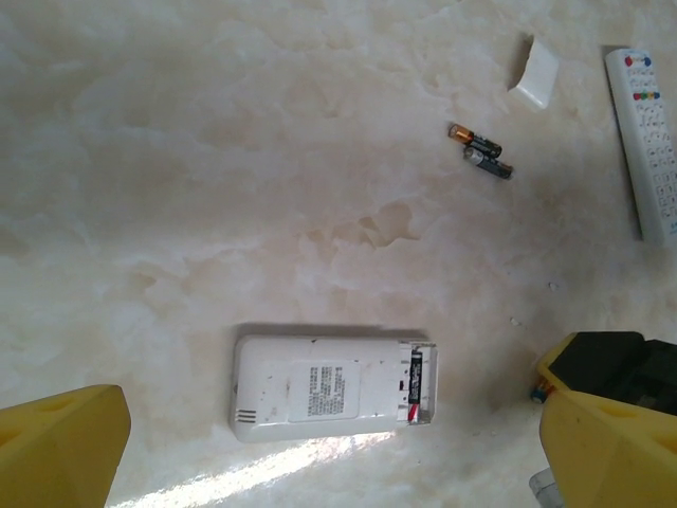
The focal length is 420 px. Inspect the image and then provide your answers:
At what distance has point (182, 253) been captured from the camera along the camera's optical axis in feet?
0.70

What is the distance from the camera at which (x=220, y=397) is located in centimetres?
21.6

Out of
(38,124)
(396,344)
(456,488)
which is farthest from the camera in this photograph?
(456,488)

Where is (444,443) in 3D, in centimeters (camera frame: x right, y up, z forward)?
(7.5, -12.4, 27.6)

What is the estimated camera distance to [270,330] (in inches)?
9.05

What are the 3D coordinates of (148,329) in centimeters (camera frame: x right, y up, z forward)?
(-9.0, -3.5, 20.4)

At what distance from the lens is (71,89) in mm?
196

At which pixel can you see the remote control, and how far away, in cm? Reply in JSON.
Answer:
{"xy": [645, 138], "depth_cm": 36.7}

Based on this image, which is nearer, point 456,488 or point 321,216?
point 321,216

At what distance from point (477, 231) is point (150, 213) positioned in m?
0.22

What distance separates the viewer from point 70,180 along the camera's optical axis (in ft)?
0.63

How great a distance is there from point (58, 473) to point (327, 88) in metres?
0.24

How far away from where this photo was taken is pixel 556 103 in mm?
348

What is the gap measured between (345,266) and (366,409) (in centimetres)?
8.3

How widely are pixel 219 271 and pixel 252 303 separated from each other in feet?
0.08

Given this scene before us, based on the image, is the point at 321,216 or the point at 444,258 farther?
the point at 444,258

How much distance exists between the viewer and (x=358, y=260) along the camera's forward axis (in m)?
0.26

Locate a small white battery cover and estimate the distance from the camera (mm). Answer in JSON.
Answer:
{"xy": [534, 74], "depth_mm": 324}

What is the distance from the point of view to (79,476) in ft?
0.26
